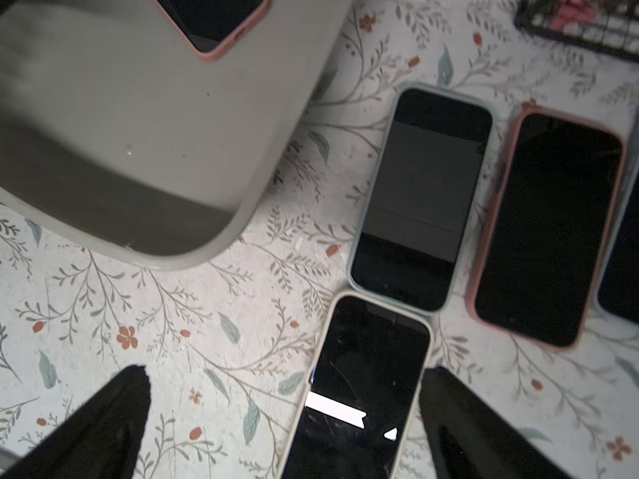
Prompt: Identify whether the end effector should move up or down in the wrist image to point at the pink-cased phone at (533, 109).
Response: up

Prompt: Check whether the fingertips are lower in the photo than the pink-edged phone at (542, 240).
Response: yes

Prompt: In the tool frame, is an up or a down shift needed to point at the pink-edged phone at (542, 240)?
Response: down

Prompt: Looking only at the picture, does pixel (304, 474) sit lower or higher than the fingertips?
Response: lower

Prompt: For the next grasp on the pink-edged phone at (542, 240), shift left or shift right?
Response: right

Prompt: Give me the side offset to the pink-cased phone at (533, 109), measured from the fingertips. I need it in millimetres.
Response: 177 millimetres to the right

